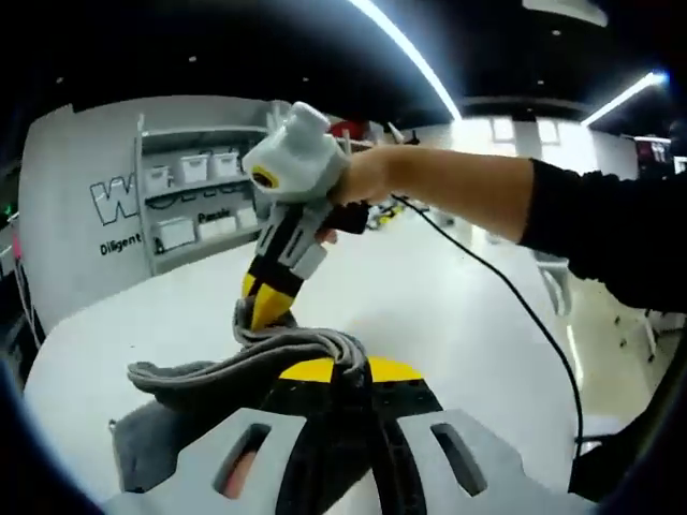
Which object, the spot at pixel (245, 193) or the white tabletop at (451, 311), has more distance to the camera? the spot at pixel (245, 193)
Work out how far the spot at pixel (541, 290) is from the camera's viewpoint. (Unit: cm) 31.3 cm
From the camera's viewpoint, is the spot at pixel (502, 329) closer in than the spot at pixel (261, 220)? yes
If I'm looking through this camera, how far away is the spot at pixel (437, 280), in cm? 44.1 cm
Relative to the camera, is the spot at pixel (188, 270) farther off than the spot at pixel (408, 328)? yes
